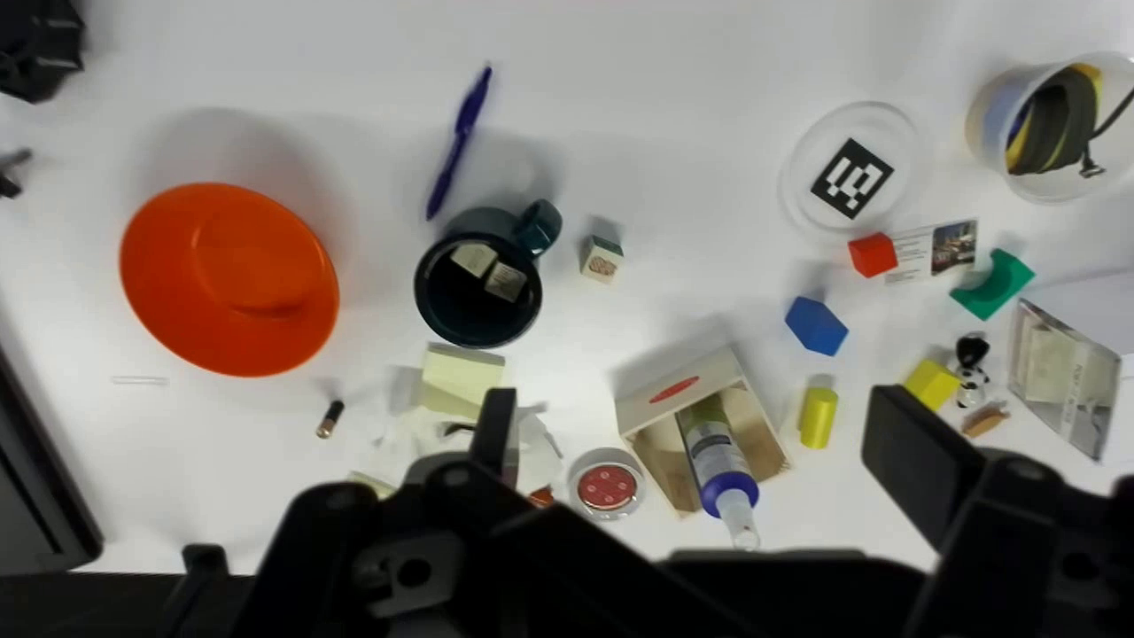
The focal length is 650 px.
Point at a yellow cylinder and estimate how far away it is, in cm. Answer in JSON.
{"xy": [817, 418], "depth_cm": 67.7}
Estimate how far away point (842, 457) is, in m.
0.728
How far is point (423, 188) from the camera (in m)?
0.580
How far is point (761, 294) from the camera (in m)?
0.634
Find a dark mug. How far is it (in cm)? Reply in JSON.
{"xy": [485, 223], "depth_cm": 54.0}
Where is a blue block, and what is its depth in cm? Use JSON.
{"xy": [817, 325], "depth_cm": 59.9}
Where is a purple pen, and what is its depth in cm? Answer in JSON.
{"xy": [461, 136], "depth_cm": 55.5}
